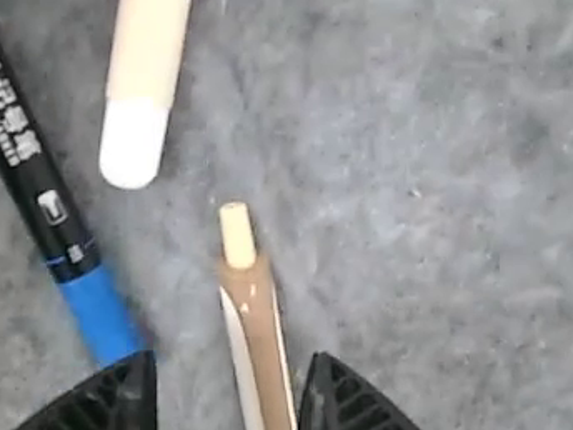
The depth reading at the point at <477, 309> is 16.4 cm.
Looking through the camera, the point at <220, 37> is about 14.3 cm away.
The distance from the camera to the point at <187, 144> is 14.6 cm.
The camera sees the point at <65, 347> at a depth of 15.1 cm.
